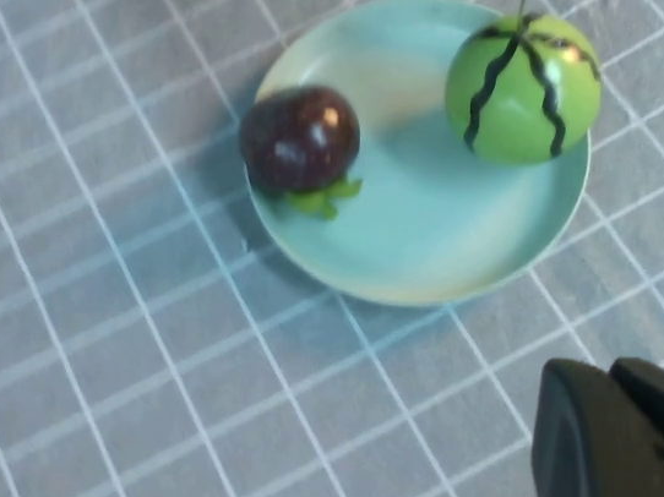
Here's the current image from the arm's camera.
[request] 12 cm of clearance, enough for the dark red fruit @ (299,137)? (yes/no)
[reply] Yes
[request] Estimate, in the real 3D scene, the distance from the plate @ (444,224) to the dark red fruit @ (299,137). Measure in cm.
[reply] 9.8 cm
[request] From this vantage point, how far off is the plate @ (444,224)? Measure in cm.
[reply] 43.0 cm
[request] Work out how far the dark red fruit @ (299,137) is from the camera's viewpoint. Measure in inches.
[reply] 16.3 in
